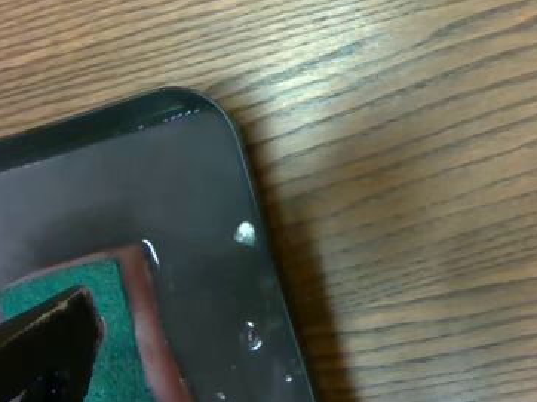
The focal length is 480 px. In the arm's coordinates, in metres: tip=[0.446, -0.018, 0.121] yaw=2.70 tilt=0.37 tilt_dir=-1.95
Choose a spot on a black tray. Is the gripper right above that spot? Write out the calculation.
Black tray: at (125, 175)
Going straight down, the gripper lands at: (334, 198)
Gap right in the picture ~ -0.096 m
Gap up in the picture ~ 0.010 m
Picture right, in the arm's axes = (cos(yaw), sin(yaw)) = (cos(2.70), sin(2.70)) = (-0.904, 0.427)
Picture up, in the arm's axes = (-sin(yaw), cos(yaw)) = (-0.427, -0.904)
Move = gap right * picture right + gap up * picture up = -0.096 * (-0.904, 0.427) + 0.010 * (-0.427, -0.904) = (0.083, -0.050) m
New position = tip + move = (0.446, -0.018) + (0.083, -0.050) = (0.529, -0.068) m
Length of the move = sqrt(0.083**2 + (-0.050)**2) = 0.097 m
Lined up (within 0.02 m)? 0.097 >= 0.02, so no
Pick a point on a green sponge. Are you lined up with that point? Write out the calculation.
Green sponge: at (117, 381)
Going straight down, the gripper lands at: (334, 198)
Gap right in the picture ~ -0.090 m
Gap up in the picture ~ -0.074 m
Picture right, in the arm's axes = (cos(yaw), sin(yaw)) = (cos(2.70), sin(2.70)) = (-0.904, 0.427)
Picture up, in the arm's axes = (-sin(yaw), cos(yaw)) = (-0.427, -0.904)
Move = gap right * picture right + gap up * picture up = -0.090 * (-0.904, 0.427) + (-0.074) * (-0.427, -0.904) = (0.113, 0.028) m
New position = tip + move = (0.446, -0.018) + (0.113, 0.028) = (0.559, 0.010) m
Length of the move = sqrt(0.113**2 + 0.028**2) = 0.116 m
Lined up (within 0.02 m)? 0.116 >= 0.02, so no
